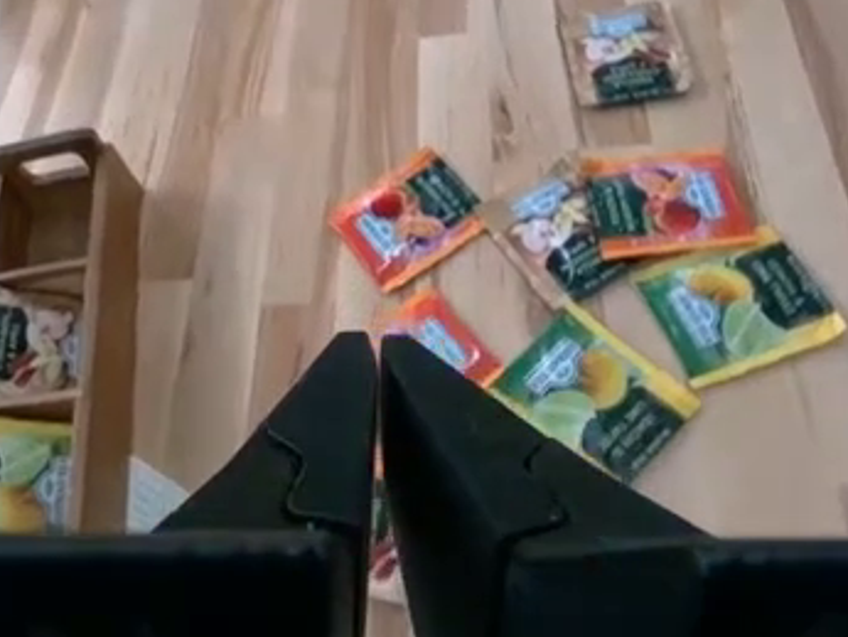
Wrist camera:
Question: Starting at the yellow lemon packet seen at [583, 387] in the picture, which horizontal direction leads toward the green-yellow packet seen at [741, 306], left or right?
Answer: Right.

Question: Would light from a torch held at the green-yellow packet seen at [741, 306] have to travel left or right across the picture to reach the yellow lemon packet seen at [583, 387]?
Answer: Left.

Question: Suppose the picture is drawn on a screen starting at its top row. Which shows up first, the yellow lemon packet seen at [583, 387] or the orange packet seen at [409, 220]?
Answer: The orange packet.

